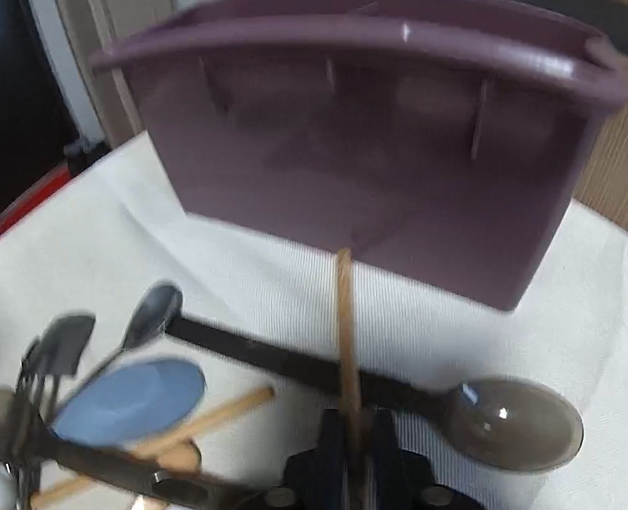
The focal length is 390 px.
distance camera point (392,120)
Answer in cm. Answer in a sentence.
In this image, the depth of point (392,120) is roughly 10.4 centimeters.

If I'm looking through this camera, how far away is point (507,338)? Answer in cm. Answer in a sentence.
In camera coordinates, point (507,338) has a depth of 13.1 centimeters.

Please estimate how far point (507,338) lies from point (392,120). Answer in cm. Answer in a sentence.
The distance from point (507,338) to point (392,120) is 9.0 centimeters.

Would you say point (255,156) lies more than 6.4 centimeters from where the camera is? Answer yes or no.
Yes.

